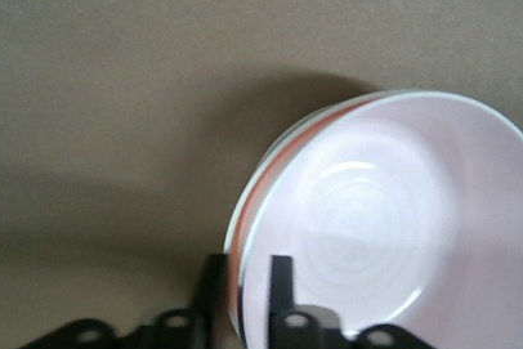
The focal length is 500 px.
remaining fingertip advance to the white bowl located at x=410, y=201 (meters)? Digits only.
0.039
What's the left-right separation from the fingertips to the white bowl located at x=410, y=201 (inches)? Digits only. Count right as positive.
+2.4
